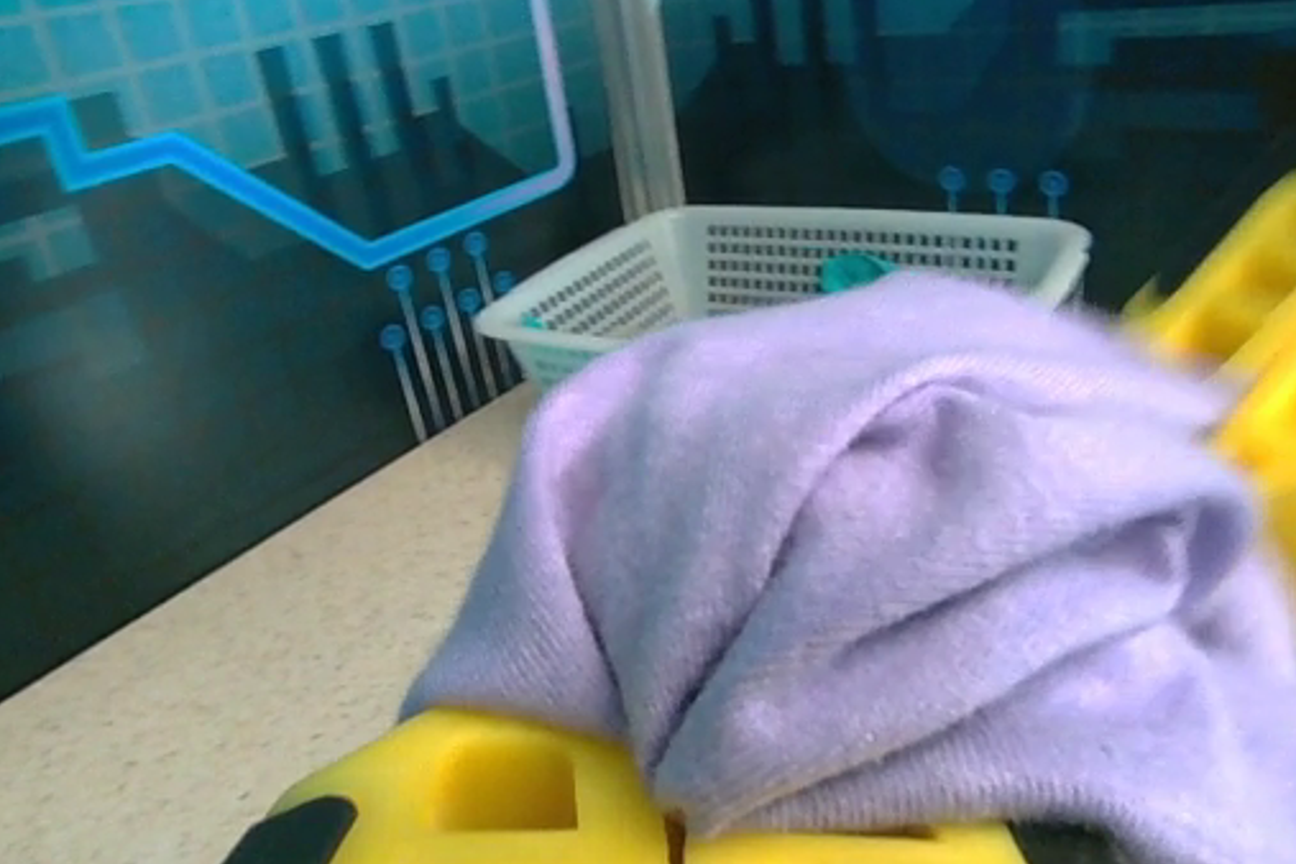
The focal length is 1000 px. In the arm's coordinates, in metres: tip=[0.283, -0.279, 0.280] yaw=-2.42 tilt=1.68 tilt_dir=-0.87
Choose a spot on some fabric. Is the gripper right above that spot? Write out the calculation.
Fabric: pixel (895, 550)
Going straight down, the gripper lands at: (677, 696)
Offset right in the image ≈ 0.018 m
Offset up in the image ≈ -0.019 m, after correcting for the viewing angle (in raw pixels, the point is above the landing spot)
Image right, in the arm's axes = (cos(yaw), sin(yaw)) = (cos(-2.42), sin(-2.42)) = (-0.751, -0.661)
Image up, in the arm's axes = (-sin(yaw), cos(yaw)) = (0.661, -0.751)
Move = offset right * image right + offset up * image up = 0.018 * (-0.751, -0.661) + (-0.019) * (0.661, -0.751) = (-0.026, 0.002) m
Target = tip + move = (0.283, -0.279) + (-0.026, 0.002) = (0.257, -0.277) m
Distance to move = sqrt((-0.026)^2 + 0.002^2) = 0.026 m
Lined up (within 0.02 m)? 0.026 >= 0.02, so no
